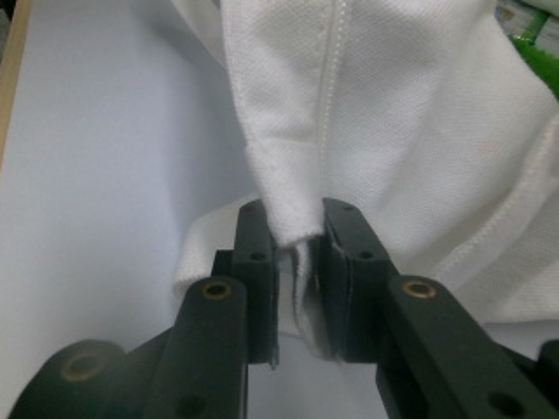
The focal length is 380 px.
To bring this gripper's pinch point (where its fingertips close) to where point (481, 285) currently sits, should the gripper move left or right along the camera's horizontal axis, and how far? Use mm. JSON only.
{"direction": "right", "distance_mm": 62}

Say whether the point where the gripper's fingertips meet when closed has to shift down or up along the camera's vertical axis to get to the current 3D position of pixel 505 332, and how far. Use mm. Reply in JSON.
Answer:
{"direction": "down", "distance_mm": 36}

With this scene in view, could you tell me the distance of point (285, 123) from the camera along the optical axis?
9.5cm

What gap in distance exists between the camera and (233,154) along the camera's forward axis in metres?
0.187

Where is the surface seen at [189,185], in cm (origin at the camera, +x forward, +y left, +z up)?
(17.5, 4.2, 1.1)

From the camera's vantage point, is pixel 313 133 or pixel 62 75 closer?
pixel 313 133

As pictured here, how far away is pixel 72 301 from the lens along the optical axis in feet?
0.471

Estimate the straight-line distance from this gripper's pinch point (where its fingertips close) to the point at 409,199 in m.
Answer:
0.043

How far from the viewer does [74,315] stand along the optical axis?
0.461 ft

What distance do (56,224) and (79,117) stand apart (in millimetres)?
65

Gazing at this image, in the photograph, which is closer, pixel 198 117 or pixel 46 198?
pixel 46 198

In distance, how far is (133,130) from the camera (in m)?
0.192

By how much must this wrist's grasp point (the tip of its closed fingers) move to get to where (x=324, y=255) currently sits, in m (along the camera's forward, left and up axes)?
(-0.023, -0.006, -0.004)

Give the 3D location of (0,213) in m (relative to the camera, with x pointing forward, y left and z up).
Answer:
(0.162, 0.124, -0.002)

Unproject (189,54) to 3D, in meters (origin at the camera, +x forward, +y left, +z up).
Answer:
(0.227, 0.054, 0.094)

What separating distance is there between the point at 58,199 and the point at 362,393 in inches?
5.91

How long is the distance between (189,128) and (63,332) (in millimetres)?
110

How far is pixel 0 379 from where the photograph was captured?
0.416 feet

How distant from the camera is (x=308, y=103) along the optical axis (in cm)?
9.8

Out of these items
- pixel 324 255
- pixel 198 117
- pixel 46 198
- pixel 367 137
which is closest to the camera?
pixel 324 255

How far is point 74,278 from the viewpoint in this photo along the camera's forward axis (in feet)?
0.487

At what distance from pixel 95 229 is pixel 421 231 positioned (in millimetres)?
131

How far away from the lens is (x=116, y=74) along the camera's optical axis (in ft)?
0.704

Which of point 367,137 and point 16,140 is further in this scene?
point 16,140

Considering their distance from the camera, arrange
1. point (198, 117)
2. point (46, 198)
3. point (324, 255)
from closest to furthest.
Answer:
point (324, 255)
point (46, 198)
point (198, 117)

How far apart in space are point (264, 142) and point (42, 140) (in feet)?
0.492
